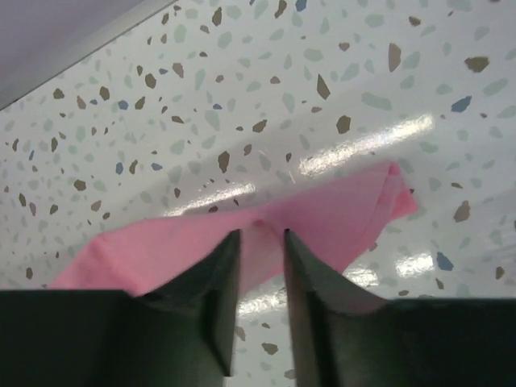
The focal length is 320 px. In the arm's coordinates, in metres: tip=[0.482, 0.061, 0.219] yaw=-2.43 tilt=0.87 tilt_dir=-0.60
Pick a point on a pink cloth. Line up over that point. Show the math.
Pink cloth: at (339, 217)
Going straight down, the gripper lands at: (317, 206)
Offset right in the image ≈ 0.024 m
Offset up in the image ≈ -0.011 m
Image right, in the arm's axes = (cos(yaw), sin(yaw)) = (cos(-2.43), sin(-2.43)) = (-0.757, -0.653)
Image up, in the arm's axes = (-sin(yaw), cos(yaw)) = (0.653, -0.757)
Move = offset right × image right + offset up × image up = 0.024 × (-0.757, -0.653) + (-0.011) × (0.653, -0.757) = (-0.025, -0.007) m
Goal = tip + move = (0.482, 0.061) + (-0.025, -0.007) = (0.457, 0.054) m
Distance to move = √((-0.025)² + (-0.007)²) = 0.026 m
Lined up already (within 0.02 m)? 0.026 ≥ 0.02, so no
